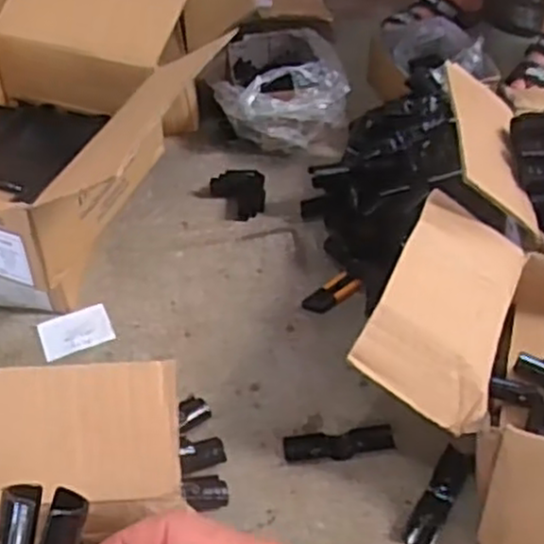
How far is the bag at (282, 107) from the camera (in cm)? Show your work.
Edge pixels: (209, 86), (350, 86)
Actual size ≈ 24.0 cm
Size in the image = 350 - 209 = 141 px
Focal length ≈ 740 px
Distance = focal length × actual size / size in the image = 740 × 24.0 / 141 = 126.0 cm
